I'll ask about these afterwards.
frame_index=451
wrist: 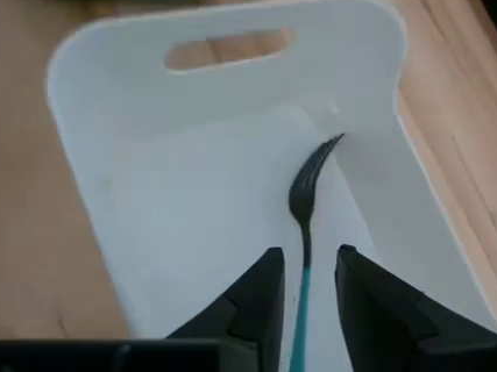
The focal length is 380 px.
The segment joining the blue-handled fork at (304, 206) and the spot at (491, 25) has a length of 25.9 cm.
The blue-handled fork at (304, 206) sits 20.6 cm from the camera.
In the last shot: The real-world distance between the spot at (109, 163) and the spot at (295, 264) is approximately 10.8 cm.
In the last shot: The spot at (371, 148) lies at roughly 20.1 cm from the camera.
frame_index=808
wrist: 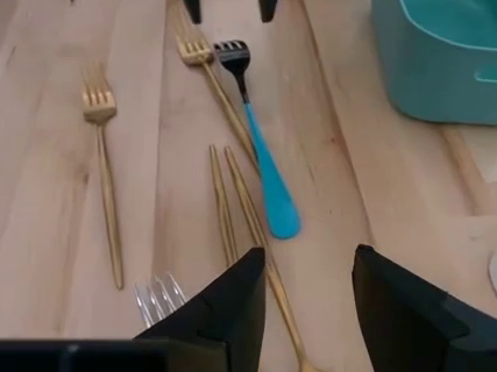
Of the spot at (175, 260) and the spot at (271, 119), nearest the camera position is the spot at (175, 260).
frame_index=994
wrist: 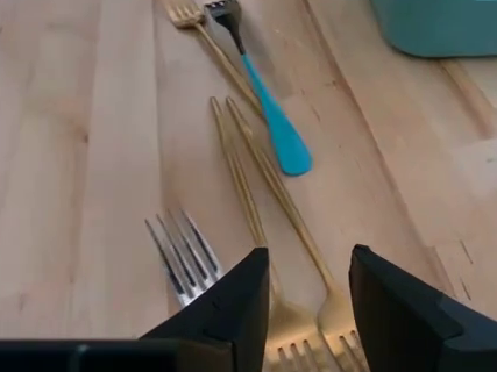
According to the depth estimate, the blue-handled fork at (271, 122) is 25.1 cm from the camera.
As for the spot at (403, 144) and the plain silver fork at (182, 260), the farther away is the spot at (403, 144).
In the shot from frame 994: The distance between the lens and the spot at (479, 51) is 27.4 cm.
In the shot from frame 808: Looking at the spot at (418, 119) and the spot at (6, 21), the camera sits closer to the spot at (418, 119).
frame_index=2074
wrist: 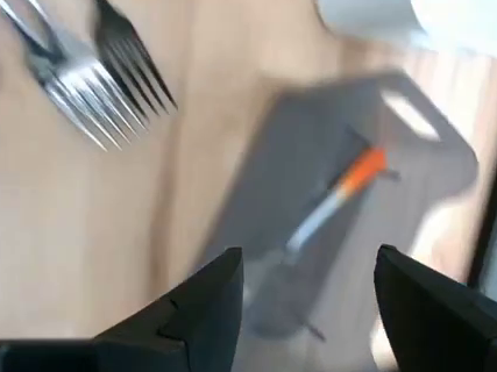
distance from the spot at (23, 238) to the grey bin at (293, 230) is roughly 17.0 cm
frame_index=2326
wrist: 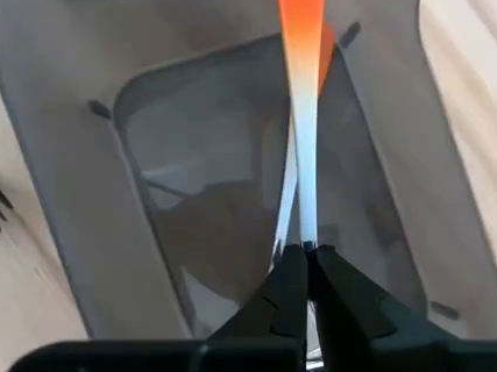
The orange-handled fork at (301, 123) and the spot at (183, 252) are 11.0 cm apart.
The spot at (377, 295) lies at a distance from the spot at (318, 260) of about 2.3 cm.
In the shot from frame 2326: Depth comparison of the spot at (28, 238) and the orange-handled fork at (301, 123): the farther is the spot at (28, 238).
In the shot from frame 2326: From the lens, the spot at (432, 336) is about 5.7 cm away.
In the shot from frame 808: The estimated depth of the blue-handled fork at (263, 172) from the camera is 25.9 cm.
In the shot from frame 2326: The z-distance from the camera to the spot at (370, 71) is 19.8 cm.
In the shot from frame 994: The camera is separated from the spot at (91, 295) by 19.5 cm.
